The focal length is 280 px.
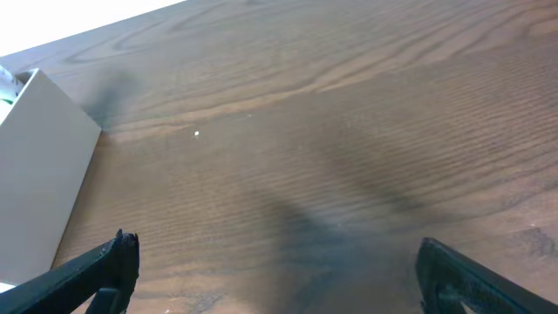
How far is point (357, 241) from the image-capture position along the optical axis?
0.202 m

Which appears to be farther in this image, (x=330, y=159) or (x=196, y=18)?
(x=196, y=18)

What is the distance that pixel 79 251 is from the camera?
0.815 feet

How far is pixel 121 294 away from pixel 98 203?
23.0 centimetres

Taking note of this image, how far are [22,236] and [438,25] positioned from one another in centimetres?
46.1

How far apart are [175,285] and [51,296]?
16.7 cm

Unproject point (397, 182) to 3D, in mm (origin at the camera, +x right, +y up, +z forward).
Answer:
(95, -21, 221)

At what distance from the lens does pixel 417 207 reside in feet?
0.678

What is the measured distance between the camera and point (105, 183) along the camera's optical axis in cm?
29.1

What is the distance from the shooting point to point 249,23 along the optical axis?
42.4 cm

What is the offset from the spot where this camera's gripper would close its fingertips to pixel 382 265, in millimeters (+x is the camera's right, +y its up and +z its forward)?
(71, -39, 94)

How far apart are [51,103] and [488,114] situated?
0.412 m

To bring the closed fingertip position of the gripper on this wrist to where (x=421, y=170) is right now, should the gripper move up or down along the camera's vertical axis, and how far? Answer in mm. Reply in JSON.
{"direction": "up", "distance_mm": 23}

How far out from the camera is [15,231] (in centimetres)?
22.6

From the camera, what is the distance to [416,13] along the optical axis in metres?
0.347

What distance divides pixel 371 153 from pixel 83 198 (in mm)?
285

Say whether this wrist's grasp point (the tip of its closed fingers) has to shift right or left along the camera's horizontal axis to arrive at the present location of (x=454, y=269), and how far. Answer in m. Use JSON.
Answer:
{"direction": "right", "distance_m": 0.048}

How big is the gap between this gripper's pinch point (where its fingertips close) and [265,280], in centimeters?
11.8

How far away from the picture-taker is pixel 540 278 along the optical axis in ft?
0.543

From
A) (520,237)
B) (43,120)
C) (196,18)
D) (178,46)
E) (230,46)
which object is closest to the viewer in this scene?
(520,237)

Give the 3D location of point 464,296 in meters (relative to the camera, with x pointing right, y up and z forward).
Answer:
(0.048, -0.036, 0.072)

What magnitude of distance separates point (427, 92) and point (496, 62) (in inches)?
3.01

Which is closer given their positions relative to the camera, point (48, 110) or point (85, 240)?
point (85, 240)

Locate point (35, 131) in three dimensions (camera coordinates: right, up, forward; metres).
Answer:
(-0.223, 0.023, 0.259)

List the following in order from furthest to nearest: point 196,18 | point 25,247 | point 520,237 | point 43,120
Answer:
1. point 196,18
2. point 43,120
3. point 25,247
4. point 520,237

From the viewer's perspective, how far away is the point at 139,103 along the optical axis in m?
0.364

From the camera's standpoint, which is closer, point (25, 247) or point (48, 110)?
point (25, 247)
